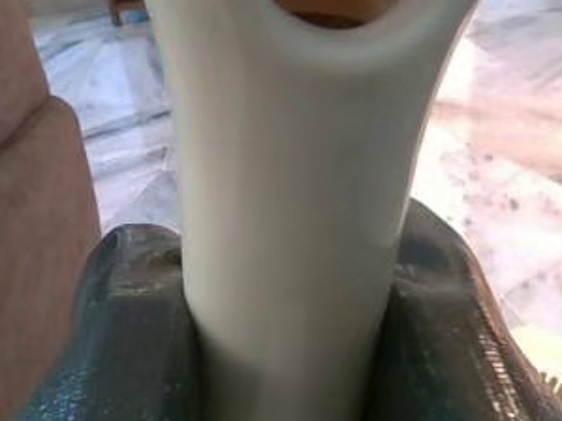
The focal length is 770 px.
Q: Please report the distance between the lens and point (427, 79). No need to be exact.
A: Roughly 0.07 meters.
Q: Checking: how far is point (312, 143) from point (10, 277)? No need to be exact.
A: Roughly 0.91 meters.
Q: Measure point (179, 324) to point (322, 171), straight line. No need to be exact.
A: Roughly 0.02 meters.
Q: What distance separates point (299, 173) from the camera? No need to be exact.
A: Roughly 0.06 meters.
Q: Give me the depth of point (322, 171). No need to be exact.
A: Roughly 0.06 meters.
